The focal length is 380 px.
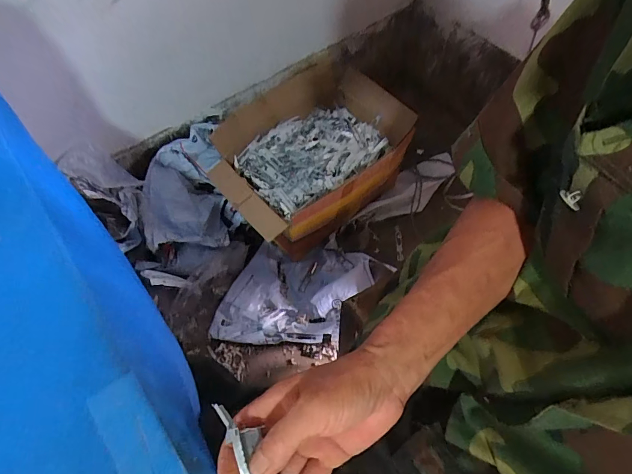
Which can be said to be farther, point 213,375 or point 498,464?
point 213,375

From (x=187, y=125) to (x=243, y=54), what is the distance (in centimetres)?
21.9

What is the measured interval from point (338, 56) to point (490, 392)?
1046 millimetres

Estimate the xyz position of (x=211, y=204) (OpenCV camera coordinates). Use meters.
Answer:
(-0.280, -0.084, 1.042)

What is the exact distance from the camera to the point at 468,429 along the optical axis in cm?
32.3

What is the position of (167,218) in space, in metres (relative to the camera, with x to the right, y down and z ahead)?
(-0.365, -0.043, 0.955)

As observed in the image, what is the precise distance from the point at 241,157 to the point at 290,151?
0.138 meters

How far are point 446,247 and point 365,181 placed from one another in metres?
0.649

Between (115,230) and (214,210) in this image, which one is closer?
(115,230)

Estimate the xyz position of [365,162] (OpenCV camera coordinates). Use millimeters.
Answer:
(139, -204, 1062)

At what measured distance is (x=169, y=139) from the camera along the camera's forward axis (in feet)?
3.308

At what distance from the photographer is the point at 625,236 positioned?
0.647 feet

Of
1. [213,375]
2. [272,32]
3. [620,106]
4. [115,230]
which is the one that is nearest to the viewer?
[620,106]

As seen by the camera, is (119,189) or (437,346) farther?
(119,189)

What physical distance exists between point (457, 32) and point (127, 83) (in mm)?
933

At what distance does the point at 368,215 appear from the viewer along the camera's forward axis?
1130 mm

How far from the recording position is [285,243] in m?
1.021

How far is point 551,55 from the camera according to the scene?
10.75 inches

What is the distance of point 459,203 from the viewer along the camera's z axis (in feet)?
3.536

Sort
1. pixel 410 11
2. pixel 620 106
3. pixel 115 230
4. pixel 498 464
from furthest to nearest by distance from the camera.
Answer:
pixel 410 11 > pixel 115 230 > pixel 498 464 > pixel 620 106

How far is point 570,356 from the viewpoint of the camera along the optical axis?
265mm

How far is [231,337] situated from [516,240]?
0.800 metres

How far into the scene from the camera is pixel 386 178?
102.7cm
